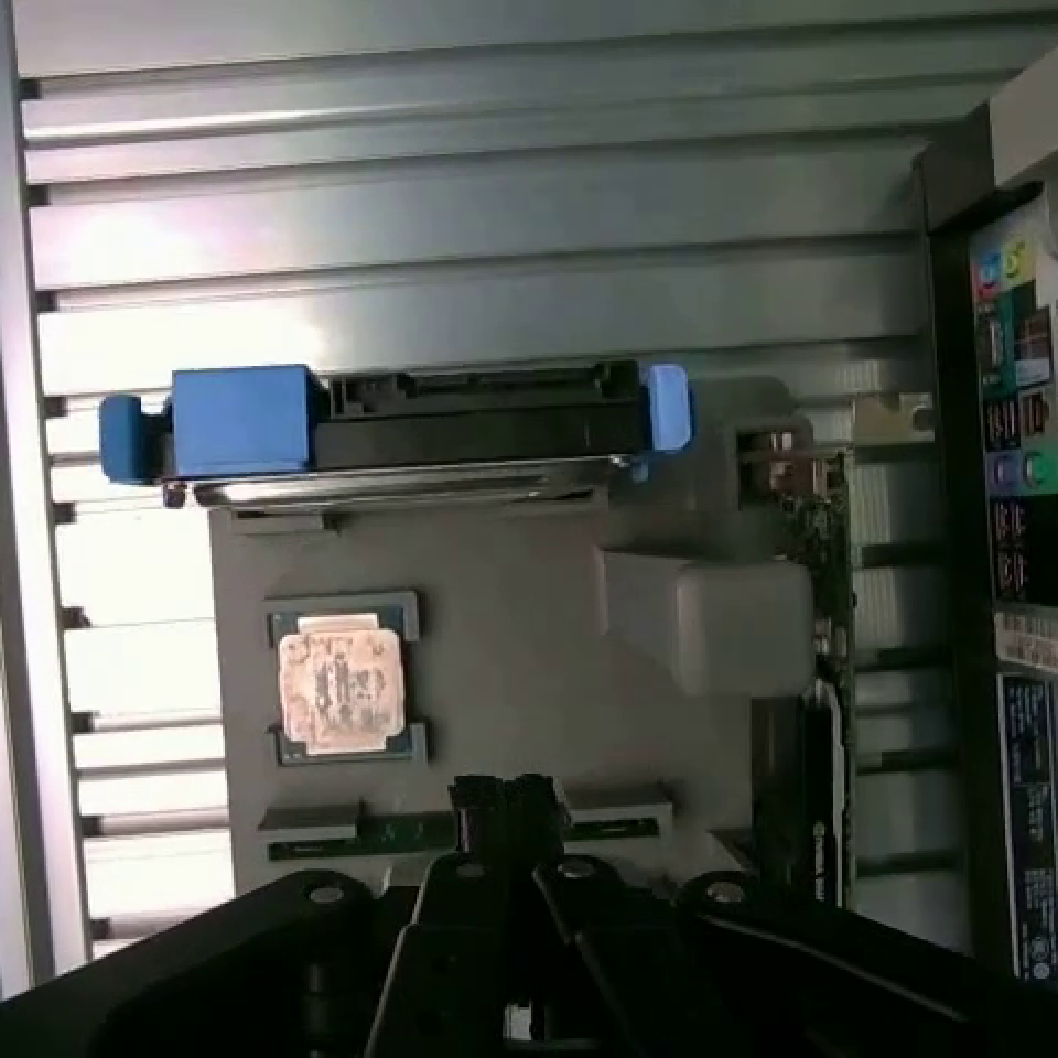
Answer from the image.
### How wide is the square silver processor at pixel (338, 666) where the fingers would close on it? (in inches) Tell me briefly.
roughly 1.7 inches

